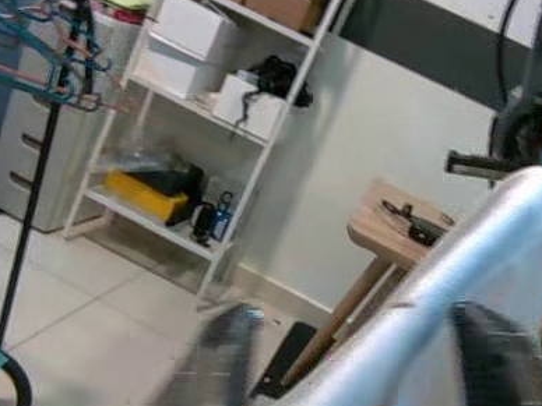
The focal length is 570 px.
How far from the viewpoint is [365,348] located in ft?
0.325

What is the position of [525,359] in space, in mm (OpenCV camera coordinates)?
(37, 23, 79)

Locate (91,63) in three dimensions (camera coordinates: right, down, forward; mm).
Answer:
(-299, -233, 995)

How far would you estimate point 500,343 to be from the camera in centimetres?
8.3

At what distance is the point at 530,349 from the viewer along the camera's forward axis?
0.081 metres

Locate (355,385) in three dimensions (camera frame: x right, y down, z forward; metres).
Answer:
(0.014, 0.031, 0.093)

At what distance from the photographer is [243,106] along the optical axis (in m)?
1.744

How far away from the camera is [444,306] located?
0.324 feet

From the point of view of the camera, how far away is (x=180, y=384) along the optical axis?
78mm

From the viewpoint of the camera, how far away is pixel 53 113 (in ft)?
3.337

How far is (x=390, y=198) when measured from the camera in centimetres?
128.4

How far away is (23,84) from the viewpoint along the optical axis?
871 millimetres
